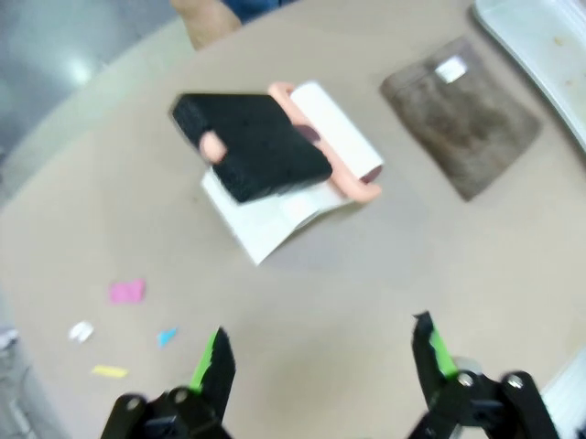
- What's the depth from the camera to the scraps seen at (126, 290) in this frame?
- 0.316 meters
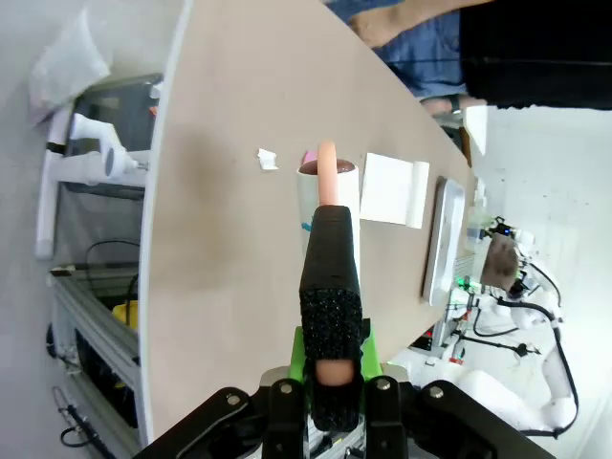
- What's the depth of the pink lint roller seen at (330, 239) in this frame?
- 0.133 meters
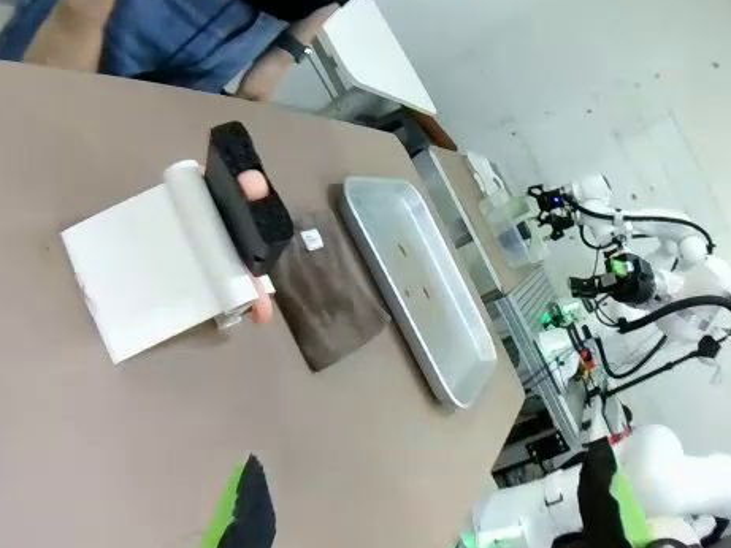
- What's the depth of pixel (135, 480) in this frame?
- 0.337 meters
